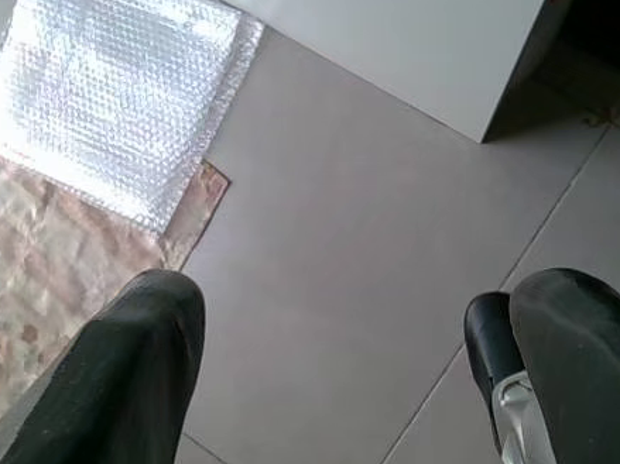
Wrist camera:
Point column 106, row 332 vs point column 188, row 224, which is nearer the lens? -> point column 106, row 332
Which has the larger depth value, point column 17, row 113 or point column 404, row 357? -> point column 17, row 113
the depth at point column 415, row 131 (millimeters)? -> 640 mm
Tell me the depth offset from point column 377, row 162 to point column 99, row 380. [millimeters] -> -586 mm
